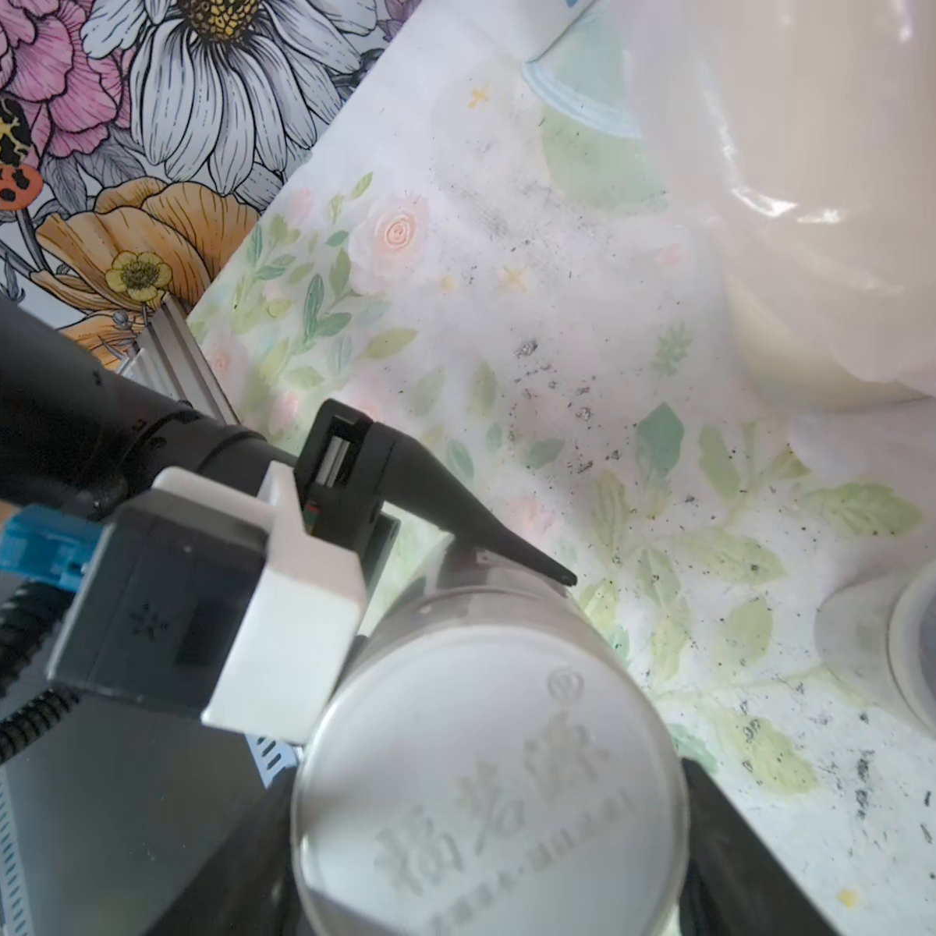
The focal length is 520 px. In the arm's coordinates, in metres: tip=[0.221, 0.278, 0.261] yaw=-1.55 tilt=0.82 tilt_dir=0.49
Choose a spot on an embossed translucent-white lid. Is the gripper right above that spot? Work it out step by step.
Embossed translucent-white lid: pixel (491, 777)
Where the gripper would land: (487, 788)
Gap right in the picture ~ 0.007 m
Gap up in the picture ~ 0.005 m
Picture right, in the arm's axes = (cos(yaw), sin(yaw)) = (cos(-1.55), sin(-1.55)) = (0.021, -1.000)
Picture up, in the arm's axes = (-sin(yaw), cos(yaw)) = (1.000, 0.021)
Move = gap right * picture right + gap up * picture up = 0.007 * (0.021, -1.000) + 0.005 * (1.000, 0.021) = (0.005, -0.007) m
New position = tip + move = (0.221, 0.278) + (0.005, -0.007) = (0.226, 0.271) m
Length of the move = sqrt(0.005**2 + (-0.007)**2) = 0.009 m
Lined up (within 0.02 m)? 0.009 < 0.02, so yes
